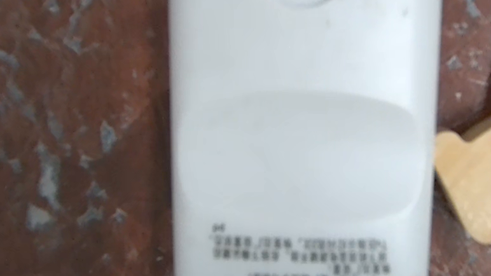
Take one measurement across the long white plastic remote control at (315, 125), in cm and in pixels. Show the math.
Real size ~ 4.6 cm
Opposite edges: (172, 125), (434, 125)
Size in pixels = 434 - 172 = 262 px
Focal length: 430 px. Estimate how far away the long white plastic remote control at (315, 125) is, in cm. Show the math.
Distance from the camera = focal length * real size / size in pixels = 430 * 4.6 / 262 = 7.5 cm
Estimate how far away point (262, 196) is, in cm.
7.4
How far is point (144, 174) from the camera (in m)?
0.097
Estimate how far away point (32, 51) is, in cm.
9.6
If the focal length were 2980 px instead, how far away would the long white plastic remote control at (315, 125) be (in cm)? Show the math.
Distance from the camera = focal length * real size / size in pixels = 2980 * 4.6 / 262 = 52.3 cm
